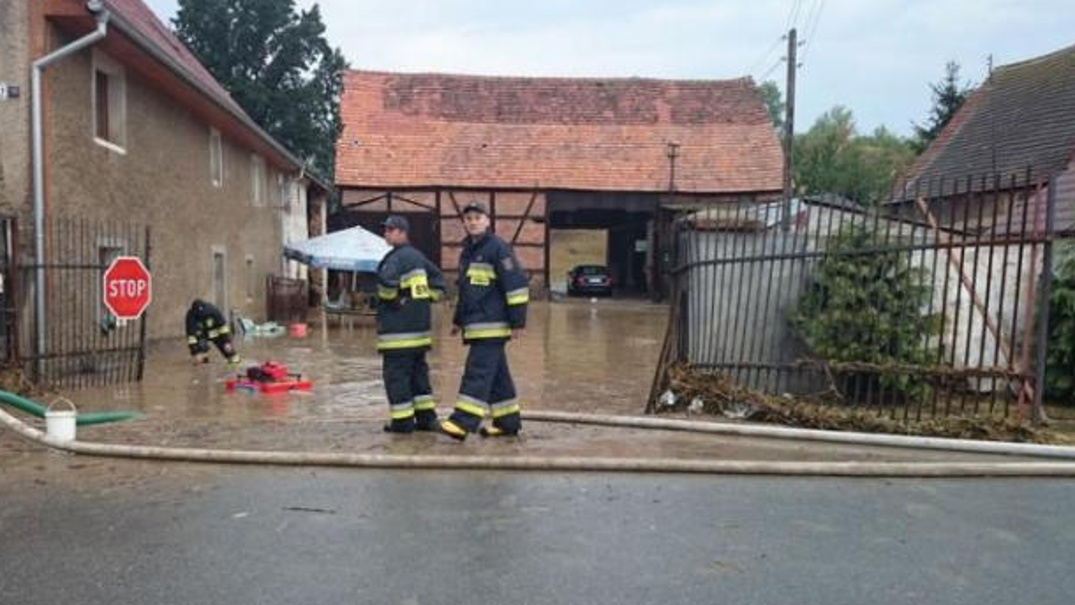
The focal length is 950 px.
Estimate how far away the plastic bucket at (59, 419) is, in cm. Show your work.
Edge pixels: (60, 396), (61, 442)
Physical size ~ 33.0 cm
Size in the image = sqrt((61 - 60)**2 + (442 - 396)**2) = 46 px
Distance = focal length * physical size / size in the image = 950 * 33.0 / 46 = 681.5 cm
